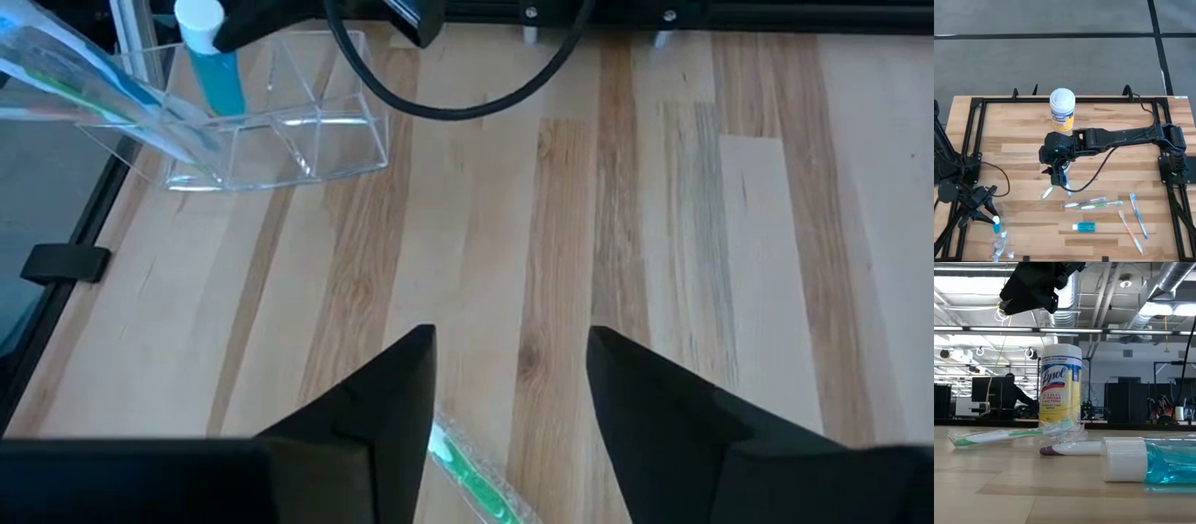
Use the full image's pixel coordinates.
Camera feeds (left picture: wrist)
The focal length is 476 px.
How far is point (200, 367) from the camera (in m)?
0.31
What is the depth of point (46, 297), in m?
0.33
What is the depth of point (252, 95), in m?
0.39
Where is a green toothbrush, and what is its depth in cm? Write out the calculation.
Location: (475, 473)
Edge pixels: (463, 489), (492, 464)
Span in pixels = sqrt((492 - 463)**2 + (489 - 464)**2) = 38 px
True span ~ 2.2 cm
Distance from the camera = focal length * true span / span in pixels = 476 * 2.2 / 38 = 27.6 cm
